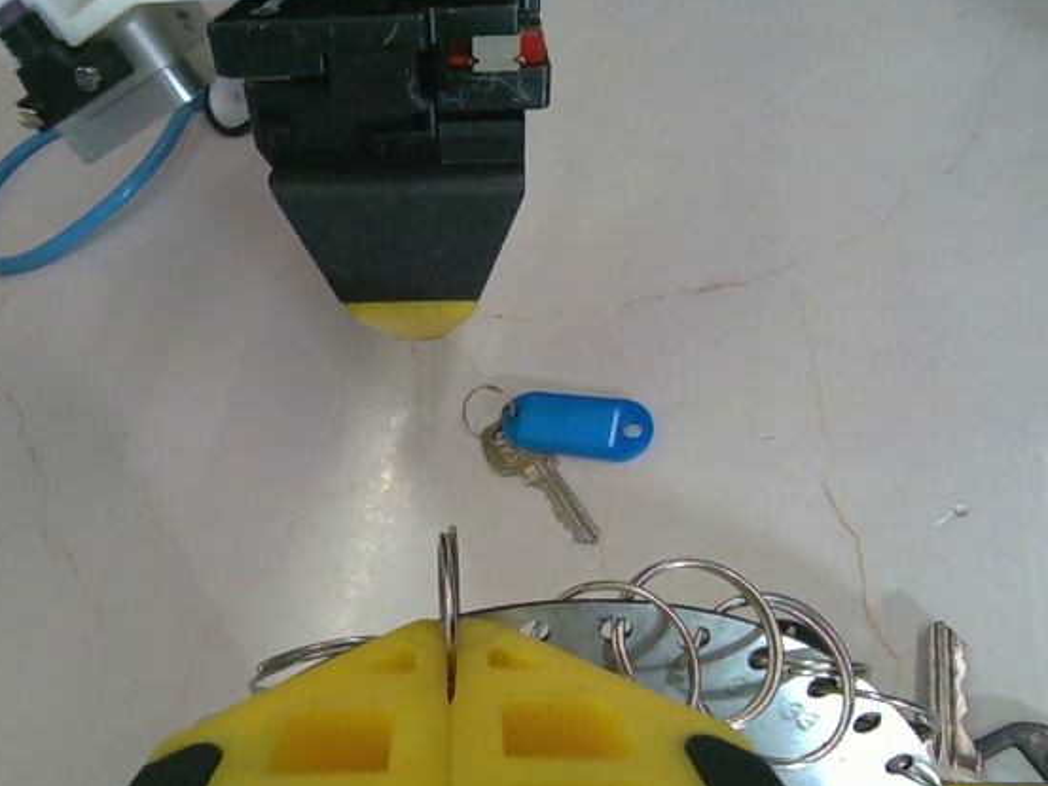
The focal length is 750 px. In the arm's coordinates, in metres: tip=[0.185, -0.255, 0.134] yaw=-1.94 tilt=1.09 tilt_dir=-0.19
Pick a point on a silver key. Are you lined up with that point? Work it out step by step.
Silver key: at (510, 461)
Where the gripper would land, going straight down: (614, 783)
Error right in the picture ≈ -0.021 m
Error up in the picture ≈ 0.095 m
Picture right, in the arm's axes = (cos(yaw), sin(yaw)) = (cos(-1.94), sin(-1.94)) = (-0.361, -0.933)
Picture up, in the arm's axes = (-sin(yaw), cos(yaw)) = (0.933, -0.361)
Move = error right * picture right + error up * picture up = -0.021 * (-0.361, -0.933) + 0.095 * (0.933, -0.361) = (0.096, -0.015) m
New position = tip + move = (0.185, -0.255) + (0.096, -0.015) = (0.281, -0.270) m
Distance to move = sqrt(0.096^2 + (-0.015)^2) = 0.097 m
Lined up (within 0.02 m)? 0.097 >= 0.02, so no
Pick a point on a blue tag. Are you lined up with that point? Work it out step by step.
Blue tag: at (548, 423)
Where the gripper would land, going straight down: (614, 783)
Error right in the picture ≈ -0.006 m
Error up in the picture ≈ 0.101 m
Picture right, in the arm's axes = (cos(yaw), sin(yaw)) = (cos(-1.94), sin(-1.94)) = (-0.361, -0.933)
Picture up, in the arm's axes = (-sin(yaw), cos(yaw)) = (0.933, -0.361)
Move = error right * picture right + error up * picture up = -0.006 * (-0.361, -0.933) + 0.101 * (0.933, -0.361) = (0.096, -0.031) m
New position = tip + move = (0.185, -0.255) + (0.096, -0.031) = (0.281, -0.286) m
Distance to move = sqrt(0.096^2 + (-0.031)^2) = 0.101 m
Lined up (within 0.02 m)? 0.101 >= 0.02, so no
